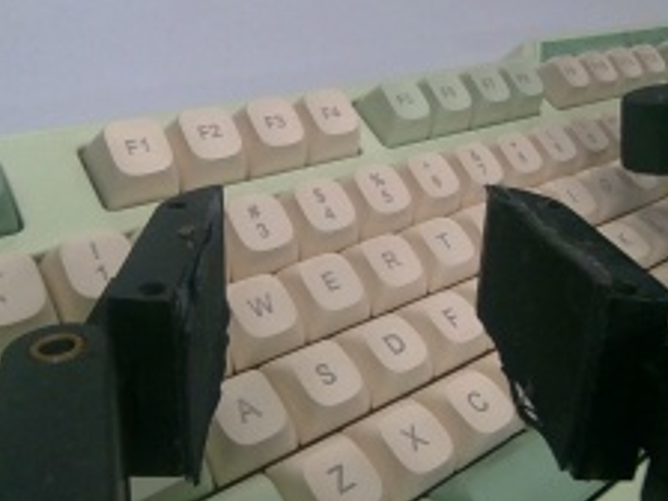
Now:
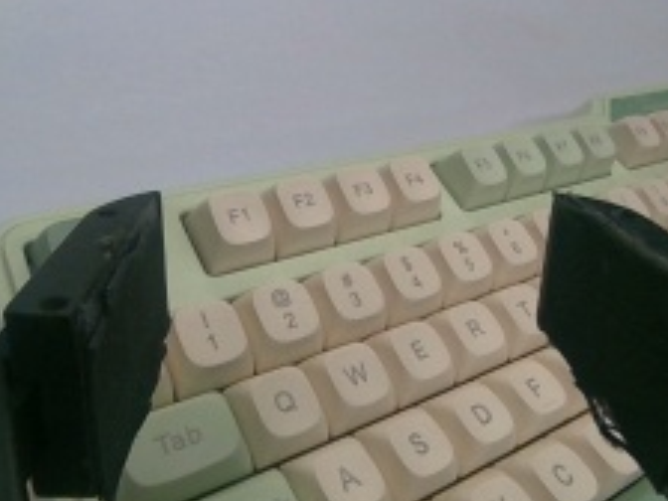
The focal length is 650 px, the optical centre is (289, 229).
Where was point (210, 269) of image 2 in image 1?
[108, 204]
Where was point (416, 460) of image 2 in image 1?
[322, 390]
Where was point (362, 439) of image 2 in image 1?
[266, 372]
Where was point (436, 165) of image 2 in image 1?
[357, 102]
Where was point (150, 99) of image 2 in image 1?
[62, 45]
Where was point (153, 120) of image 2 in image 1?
[65, 66]
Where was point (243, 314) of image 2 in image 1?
hidden
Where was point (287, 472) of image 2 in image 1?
hidden
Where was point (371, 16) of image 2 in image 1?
out of view
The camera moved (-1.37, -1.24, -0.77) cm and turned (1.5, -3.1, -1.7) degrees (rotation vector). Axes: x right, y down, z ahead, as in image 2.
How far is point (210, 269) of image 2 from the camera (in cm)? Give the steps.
Same point in image 1: (108, 204)
Lens distortion: small
Without the rotation = (108, 204) rotated by (-1.5, 3.1, 1.7) degrees = (146, 216)
Shift in x = 146 - 210 = -64 px
Pixels from centre = 146 - 289 = -143 px
Depth = (focal length × move right - pixels from centre × move ahead) / shift = (650 × (-1.37) - (-143) × (-0.77)) / (-64) = (-890.5 - 110.11) / (-64) = -1000.61 / (-64) = 15.6 cm
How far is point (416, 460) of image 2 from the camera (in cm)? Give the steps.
Same point in image 1: (322, 390)
Lens distortion: small
Without the rotation = (322, 390) rotated by (-1.5, 3.1, 1.7) degrees = (353, 410)
Shift in x = 353 - 416 = -63 px
Pixels from centre = 353 - 289 = 64 px
Depth = (focal length × move right - pixels from centre × move ahead) / shift = (650 × (-1.37) - 64 × (-0.77)) / (-63) = (-890.5 - (-49.28)) / (-63) = -841.22 / (-63) = 13.4 cm
